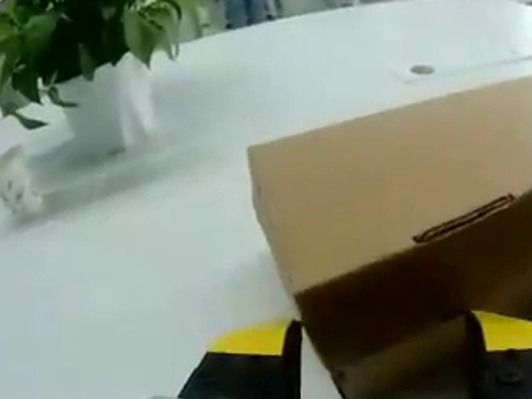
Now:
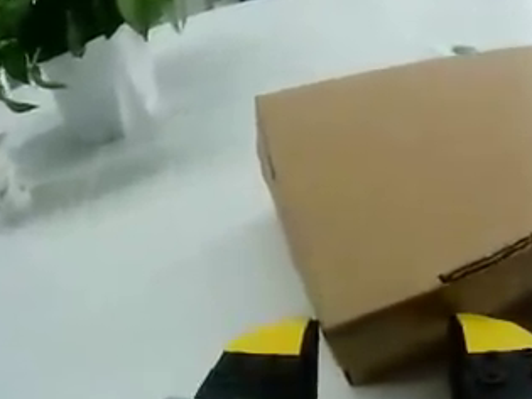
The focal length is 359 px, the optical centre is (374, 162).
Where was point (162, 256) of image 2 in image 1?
[162, 239]
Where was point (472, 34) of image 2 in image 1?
[431, 54]
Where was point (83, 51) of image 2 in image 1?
[93, 75]
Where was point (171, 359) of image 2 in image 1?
[166, 312]
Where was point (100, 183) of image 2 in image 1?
[107, 187]
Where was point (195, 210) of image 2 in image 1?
[188, 204]
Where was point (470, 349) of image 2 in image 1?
on the gripper
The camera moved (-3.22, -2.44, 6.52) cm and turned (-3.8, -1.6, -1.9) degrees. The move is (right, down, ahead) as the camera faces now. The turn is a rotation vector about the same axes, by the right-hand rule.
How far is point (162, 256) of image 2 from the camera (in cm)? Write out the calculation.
Same point in image 1: (162, 239)
Lens distortion: too large to triangulate
Estimated depth ≈ 22.5 cm
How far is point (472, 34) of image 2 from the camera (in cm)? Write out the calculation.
Same point in image 1: (431, 54)
Lens distortion: too large to triangulate
Estimated depth ≈ 54.1 cm
